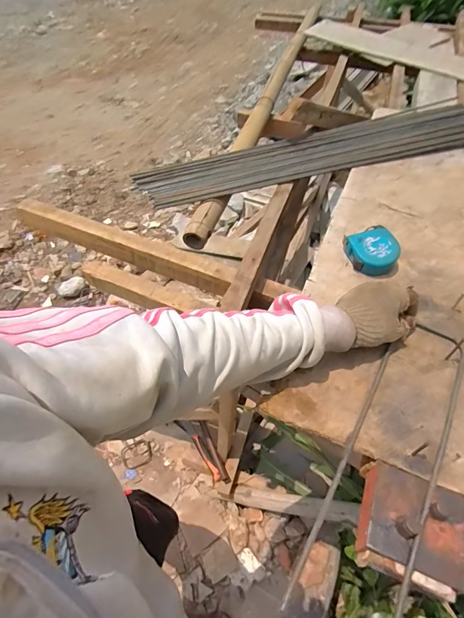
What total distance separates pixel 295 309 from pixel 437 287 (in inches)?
12.17

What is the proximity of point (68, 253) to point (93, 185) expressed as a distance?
0.627 meters

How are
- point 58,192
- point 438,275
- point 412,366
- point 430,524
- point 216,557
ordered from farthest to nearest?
point 58,192, point 216,557, point 438,275, point 412,366, point 430,524

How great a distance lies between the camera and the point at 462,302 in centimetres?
57.9

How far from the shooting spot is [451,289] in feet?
1.957

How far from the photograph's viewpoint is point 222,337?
38.3 cm

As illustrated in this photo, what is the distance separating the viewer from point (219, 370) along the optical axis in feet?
1.258

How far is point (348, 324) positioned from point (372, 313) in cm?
4.6

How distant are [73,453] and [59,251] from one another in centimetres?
203.9

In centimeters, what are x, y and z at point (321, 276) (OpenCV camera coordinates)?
(15.3, -5.7, 61.2)

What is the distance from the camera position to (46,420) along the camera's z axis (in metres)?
0.210

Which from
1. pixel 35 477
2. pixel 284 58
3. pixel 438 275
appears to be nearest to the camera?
pixel 35 477

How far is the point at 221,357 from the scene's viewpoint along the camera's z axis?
1.249 feet

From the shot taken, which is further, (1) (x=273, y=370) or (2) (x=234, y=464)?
(2) (x=234, y=464)

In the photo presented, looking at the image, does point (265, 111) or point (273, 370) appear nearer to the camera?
point (273, 370)

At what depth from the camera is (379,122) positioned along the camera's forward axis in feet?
3.174

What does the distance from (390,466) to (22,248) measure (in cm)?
214.7

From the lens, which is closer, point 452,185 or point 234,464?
point 452,185

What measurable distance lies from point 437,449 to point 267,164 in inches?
27.22

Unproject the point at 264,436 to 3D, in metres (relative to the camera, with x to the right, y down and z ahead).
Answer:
(0.127, 0.495, 1.431)

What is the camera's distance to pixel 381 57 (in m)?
1.332

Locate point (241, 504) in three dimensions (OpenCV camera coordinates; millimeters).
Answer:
(31, 659, 1255)

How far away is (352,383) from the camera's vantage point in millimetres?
494
